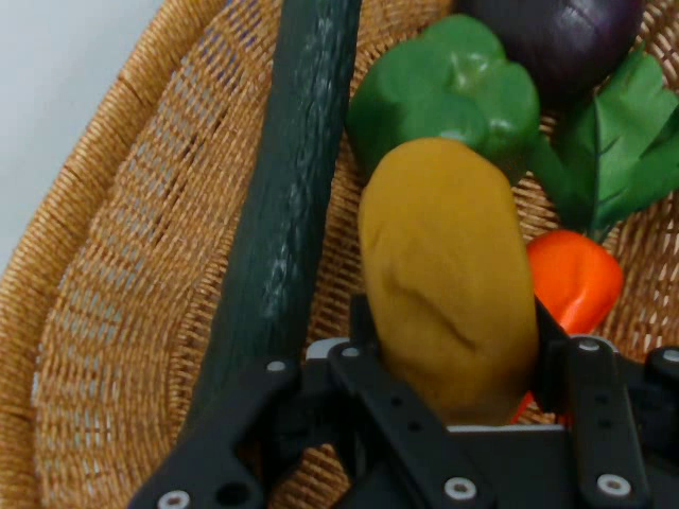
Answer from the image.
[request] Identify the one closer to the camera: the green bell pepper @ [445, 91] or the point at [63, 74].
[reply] the green bell pepper @ [445, 91]
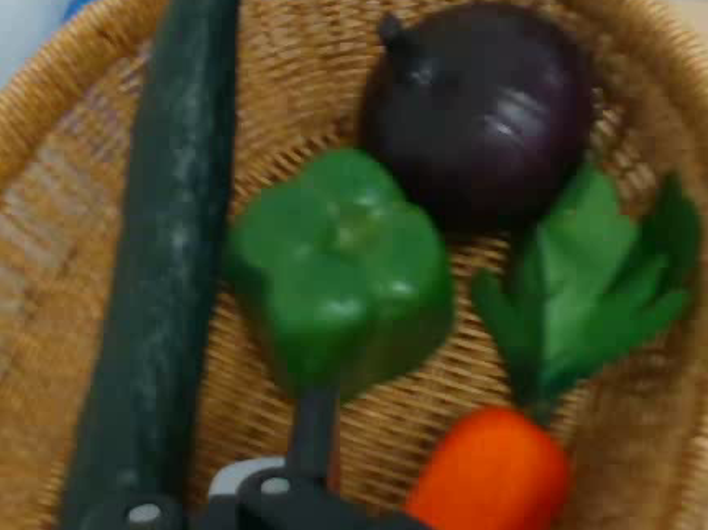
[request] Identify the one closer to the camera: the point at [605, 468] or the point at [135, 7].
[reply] the point at [605, 468]
